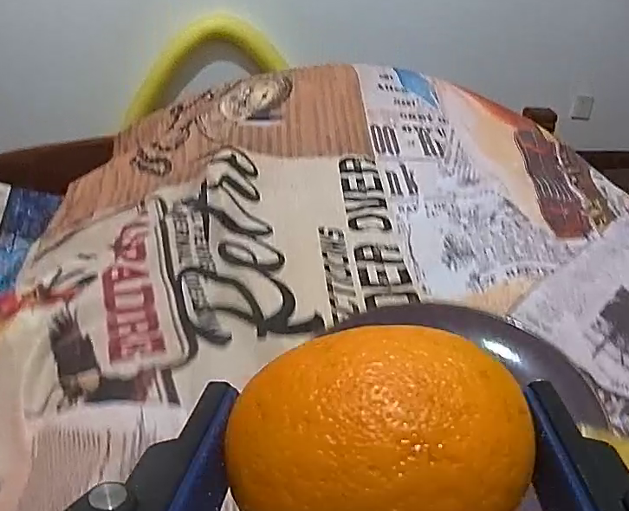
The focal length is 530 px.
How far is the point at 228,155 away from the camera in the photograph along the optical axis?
53.2 cm

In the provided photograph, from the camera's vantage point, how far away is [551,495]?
0.09m

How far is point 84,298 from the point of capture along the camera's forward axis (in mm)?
358

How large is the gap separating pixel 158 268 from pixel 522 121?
0.54 m

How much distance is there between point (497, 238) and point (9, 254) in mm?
729

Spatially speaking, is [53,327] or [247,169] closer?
[53,327]

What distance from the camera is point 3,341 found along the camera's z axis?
1.094 ft

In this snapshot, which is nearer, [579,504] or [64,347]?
[579,504]

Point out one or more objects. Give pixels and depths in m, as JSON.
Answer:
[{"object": "cloth-covered bench", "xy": [243, 233], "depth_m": 0.471}]

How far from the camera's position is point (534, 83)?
1.62 meters

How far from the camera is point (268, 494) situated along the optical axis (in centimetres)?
8.3

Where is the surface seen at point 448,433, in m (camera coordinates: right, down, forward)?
(0.021, 0.029, 0.081)

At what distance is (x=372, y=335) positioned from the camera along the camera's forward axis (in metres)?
0.09

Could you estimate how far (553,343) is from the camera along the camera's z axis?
0.34 meters

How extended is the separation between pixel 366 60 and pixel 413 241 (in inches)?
46.01

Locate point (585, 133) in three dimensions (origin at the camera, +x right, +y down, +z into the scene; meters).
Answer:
(1.000, -0.461, 1.772)

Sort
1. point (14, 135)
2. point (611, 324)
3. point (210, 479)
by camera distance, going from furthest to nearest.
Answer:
point (14, 135) → point (611, 324) → point (210, 479)

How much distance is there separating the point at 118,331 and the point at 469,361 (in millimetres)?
309
